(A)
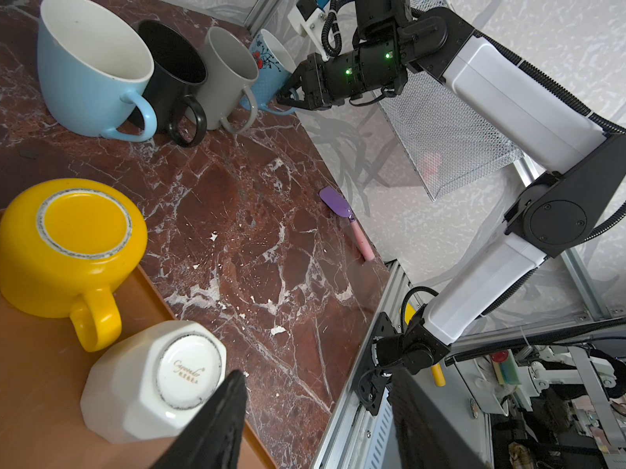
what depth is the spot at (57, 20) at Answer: 9.5 inches.
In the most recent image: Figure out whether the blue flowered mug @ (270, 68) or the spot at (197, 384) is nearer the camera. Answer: The spot at (197, 384).
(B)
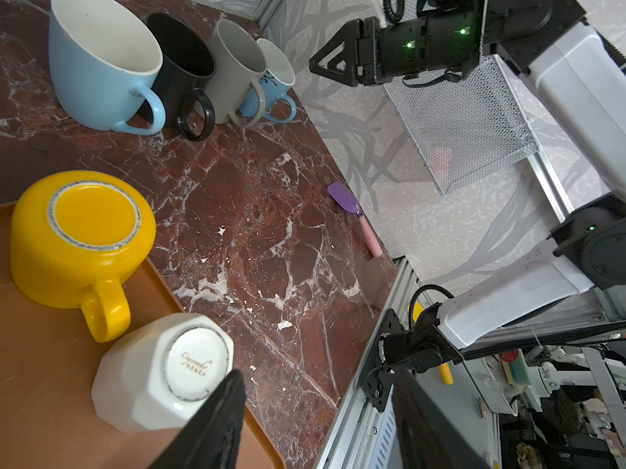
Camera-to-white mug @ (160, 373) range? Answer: 6.8 inches.
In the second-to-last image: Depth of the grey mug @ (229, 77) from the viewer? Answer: 14.4 inches.
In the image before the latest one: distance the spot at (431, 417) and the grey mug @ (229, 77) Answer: 16.3 inches.
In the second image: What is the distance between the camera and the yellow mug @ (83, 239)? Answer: 7.1 inches.
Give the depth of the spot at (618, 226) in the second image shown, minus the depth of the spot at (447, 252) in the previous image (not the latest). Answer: -17.7 inches.
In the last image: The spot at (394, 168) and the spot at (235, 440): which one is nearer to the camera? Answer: The spot at (235, 440).
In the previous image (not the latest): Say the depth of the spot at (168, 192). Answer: 13.9 inches.
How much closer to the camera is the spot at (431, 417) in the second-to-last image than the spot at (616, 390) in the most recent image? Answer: 19.3 inches.
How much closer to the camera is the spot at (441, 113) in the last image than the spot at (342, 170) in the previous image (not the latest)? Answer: 8.6 inches.
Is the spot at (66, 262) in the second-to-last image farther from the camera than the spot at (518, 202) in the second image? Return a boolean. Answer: False
